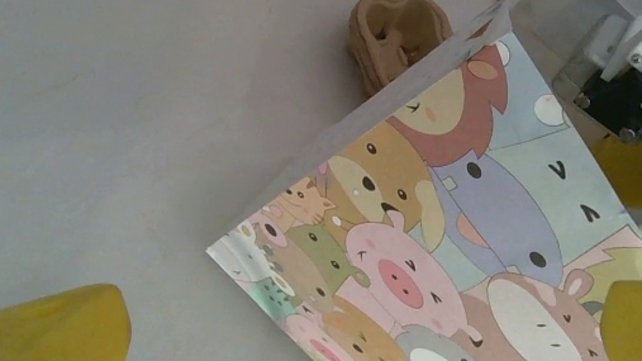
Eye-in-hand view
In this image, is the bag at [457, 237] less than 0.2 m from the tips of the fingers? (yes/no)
yes
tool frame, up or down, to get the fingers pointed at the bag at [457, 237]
down
